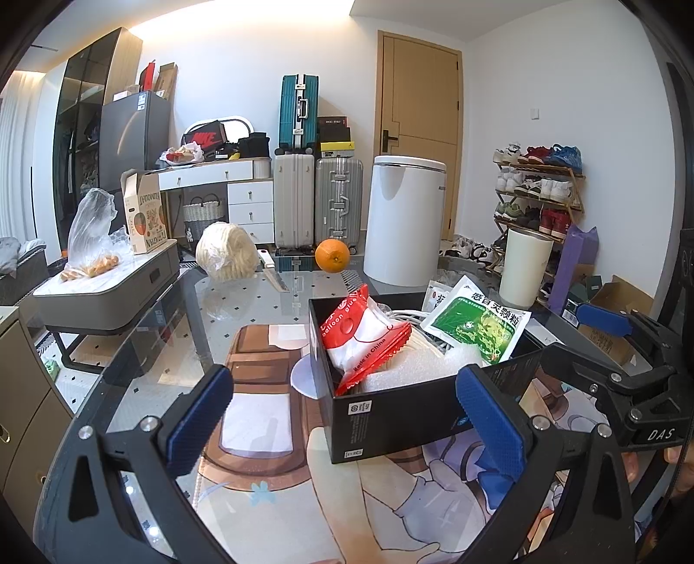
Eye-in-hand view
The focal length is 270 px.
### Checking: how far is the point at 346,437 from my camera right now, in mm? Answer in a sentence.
The distance from the camera to the point at 346,437 is 145 mm.

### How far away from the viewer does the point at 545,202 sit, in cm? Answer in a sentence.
From where the picture was taken, the point at 545,202 is about 121.4 cm away.

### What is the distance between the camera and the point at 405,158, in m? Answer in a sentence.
From where the picture was taken, the point at 405,158 is about 0.385 m away.

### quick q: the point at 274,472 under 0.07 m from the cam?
No

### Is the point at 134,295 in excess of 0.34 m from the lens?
Yes

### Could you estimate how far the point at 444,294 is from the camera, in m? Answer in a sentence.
From where the picture was taken, the point at 444,294 is about 0.244 m away.

